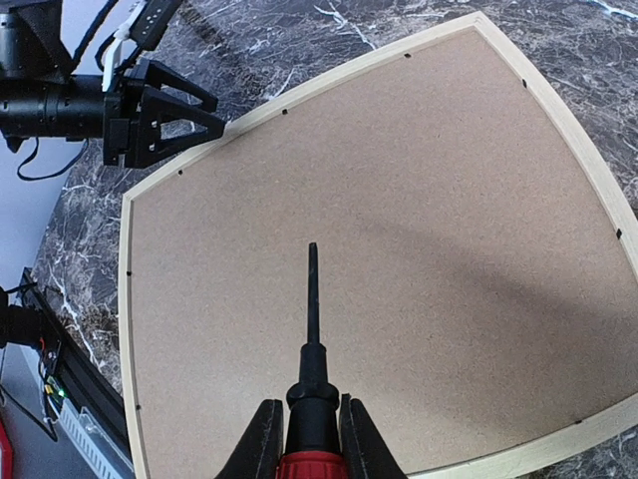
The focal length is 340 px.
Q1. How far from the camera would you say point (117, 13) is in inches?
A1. 22.5 inches

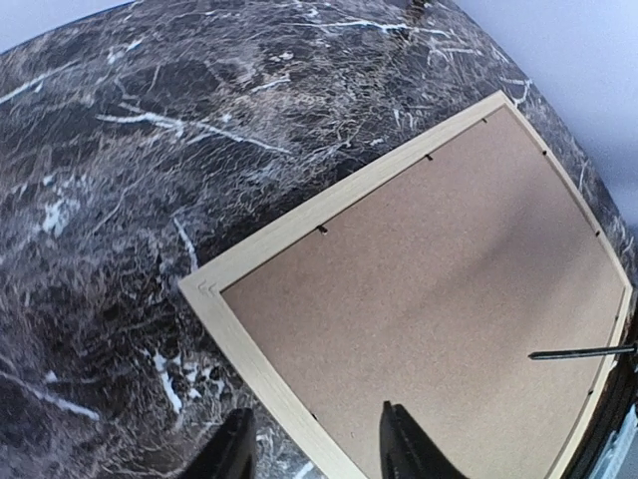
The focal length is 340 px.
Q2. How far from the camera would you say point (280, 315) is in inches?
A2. 8.1 inches

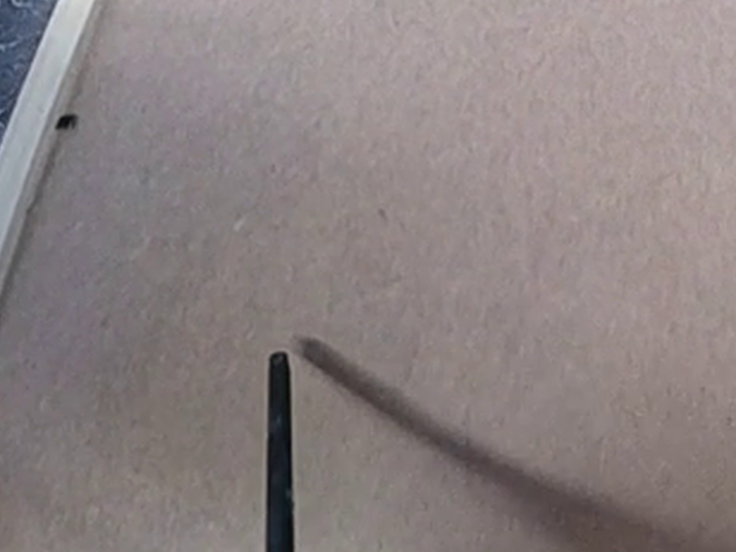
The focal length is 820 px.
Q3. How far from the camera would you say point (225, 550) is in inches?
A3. 6.7 inches

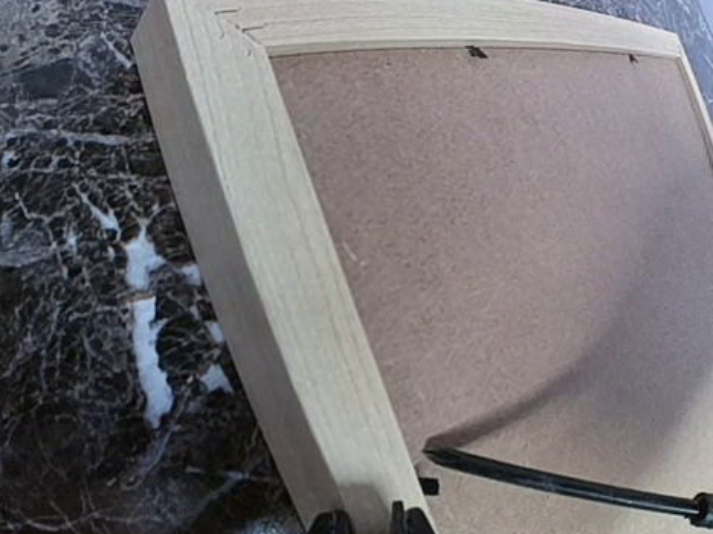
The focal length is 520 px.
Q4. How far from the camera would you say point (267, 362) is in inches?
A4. 3.7 inches

